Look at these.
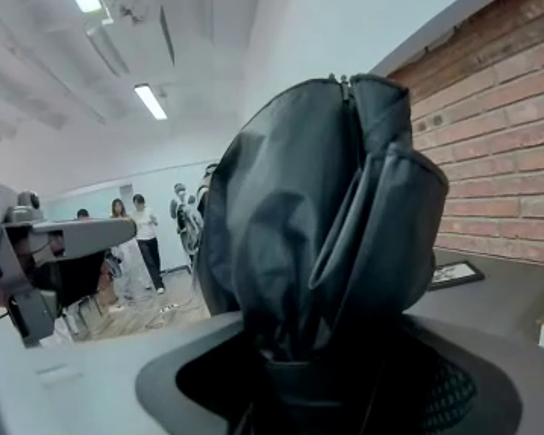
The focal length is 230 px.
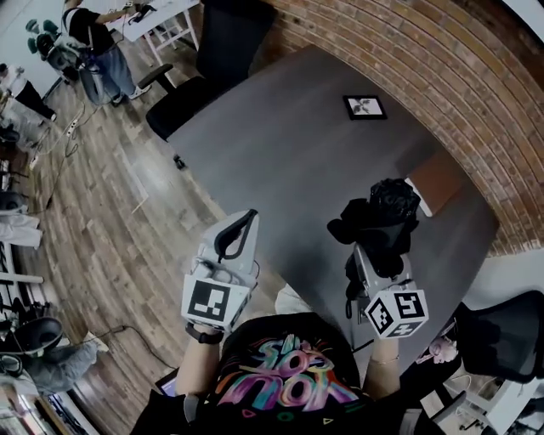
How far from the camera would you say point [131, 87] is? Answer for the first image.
Approximately 2.62 metres.
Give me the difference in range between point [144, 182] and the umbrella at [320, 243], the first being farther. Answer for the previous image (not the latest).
Roughly 3.89 metres farther from the camera.
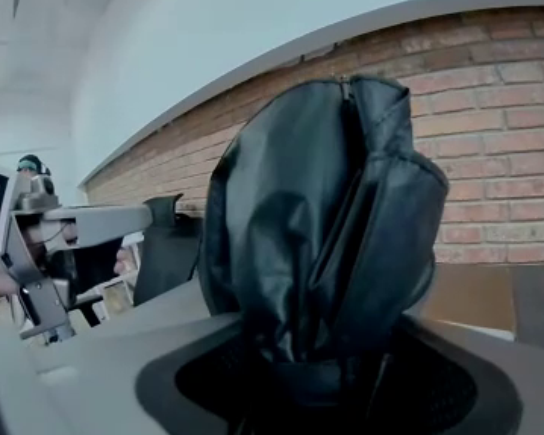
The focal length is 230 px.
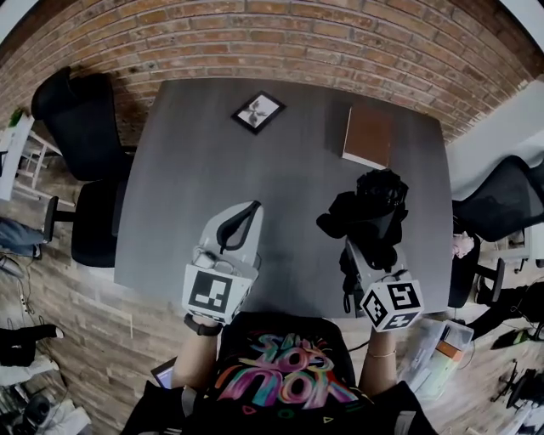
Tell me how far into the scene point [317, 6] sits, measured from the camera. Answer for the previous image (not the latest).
Somewhere near 0.43 metres.
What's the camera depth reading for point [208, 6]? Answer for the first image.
Looks like 1.76 metres.
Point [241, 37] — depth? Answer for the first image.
Looks like 2.29 metres.
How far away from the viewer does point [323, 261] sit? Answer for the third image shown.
Approximately 0.08 metres.
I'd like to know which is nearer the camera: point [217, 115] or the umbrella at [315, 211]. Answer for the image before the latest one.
The umbrella at [315, 211] is nearer the lens.
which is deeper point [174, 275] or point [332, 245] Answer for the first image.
Point [174, 275] is the more distant one.
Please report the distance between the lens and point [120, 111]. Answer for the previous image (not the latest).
The depth is 1.37 metres.
